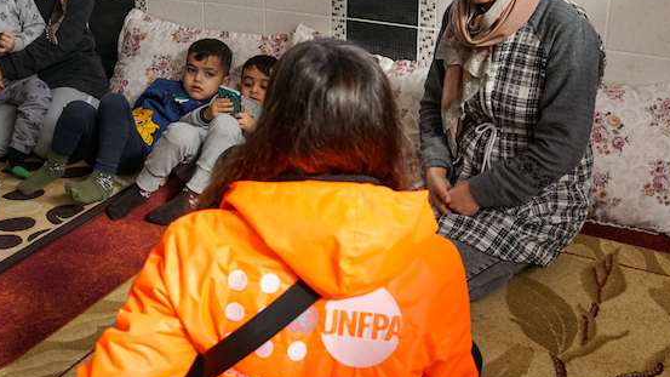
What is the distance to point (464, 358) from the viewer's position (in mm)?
1132

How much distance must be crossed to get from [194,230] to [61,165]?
173 cm

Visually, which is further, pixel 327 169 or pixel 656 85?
pixel 656 85

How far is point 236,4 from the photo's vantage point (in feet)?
9.52

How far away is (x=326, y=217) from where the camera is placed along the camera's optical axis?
949 millimetres

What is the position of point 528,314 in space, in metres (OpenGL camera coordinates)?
(0.45, -0.29, -1.99)

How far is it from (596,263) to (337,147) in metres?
1.38

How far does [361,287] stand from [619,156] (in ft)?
5.23

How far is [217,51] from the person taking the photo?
106 inches

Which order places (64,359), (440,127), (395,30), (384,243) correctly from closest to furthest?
(384,243)
(64,359)
(440,127)
(395,30)

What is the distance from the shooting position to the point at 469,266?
1969mm

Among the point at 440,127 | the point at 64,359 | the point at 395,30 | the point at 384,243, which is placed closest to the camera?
the point at 384,243

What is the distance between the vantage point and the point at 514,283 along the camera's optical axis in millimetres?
2104

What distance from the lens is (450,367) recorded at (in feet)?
3.66

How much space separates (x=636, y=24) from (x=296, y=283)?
1.72 m

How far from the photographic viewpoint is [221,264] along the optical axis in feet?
3.23

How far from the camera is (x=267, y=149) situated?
1.05 metres

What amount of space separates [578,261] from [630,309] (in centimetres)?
22

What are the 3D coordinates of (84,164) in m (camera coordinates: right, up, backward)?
(-0.85, 0.08, -2.75)

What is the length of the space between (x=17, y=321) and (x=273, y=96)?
3.99 ft

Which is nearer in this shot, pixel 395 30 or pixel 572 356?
pixel 572 356

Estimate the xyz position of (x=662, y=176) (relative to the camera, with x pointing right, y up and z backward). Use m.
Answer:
(0.89, 0.04, -2.33)

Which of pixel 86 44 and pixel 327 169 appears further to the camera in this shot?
pixel 86 44
